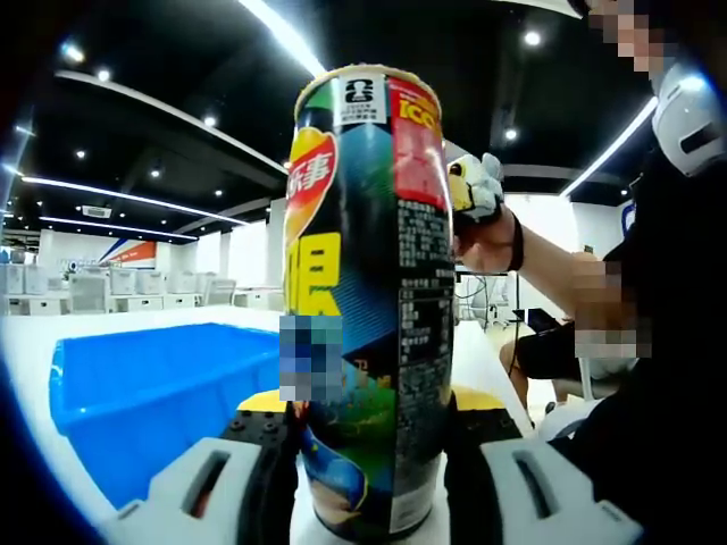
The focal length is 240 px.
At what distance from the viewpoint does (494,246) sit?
0.27m

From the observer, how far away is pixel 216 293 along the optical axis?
2324 mm

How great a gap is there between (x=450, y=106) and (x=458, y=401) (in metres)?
3.00

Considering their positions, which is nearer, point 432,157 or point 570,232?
point 432,157

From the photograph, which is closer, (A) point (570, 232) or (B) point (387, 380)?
(B) point (387, 380)

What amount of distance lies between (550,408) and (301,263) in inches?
66.84

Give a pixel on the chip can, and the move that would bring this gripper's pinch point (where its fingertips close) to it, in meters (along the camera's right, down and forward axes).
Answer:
[370, 295], offset (0.002, -0.046, -0.065)

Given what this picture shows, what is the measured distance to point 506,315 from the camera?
3654 mm

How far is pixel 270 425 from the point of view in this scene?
6.9 centimetres

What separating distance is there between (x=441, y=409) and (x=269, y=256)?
4952 millimetres

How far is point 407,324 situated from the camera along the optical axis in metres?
0.06

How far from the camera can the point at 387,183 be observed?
0.200 ft

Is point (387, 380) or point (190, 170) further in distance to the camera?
point (190, 170)

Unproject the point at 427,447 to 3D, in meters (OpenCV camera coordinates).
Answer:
(0.020, 0.059, 0.066)

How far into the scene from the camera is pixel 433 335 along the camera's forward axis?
6.5 centimetres

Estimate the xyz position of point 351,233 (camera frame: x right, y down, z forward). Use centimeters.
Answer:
(-0.5, -1.1, 6.0)

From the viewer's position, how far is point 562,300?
0.29 metres
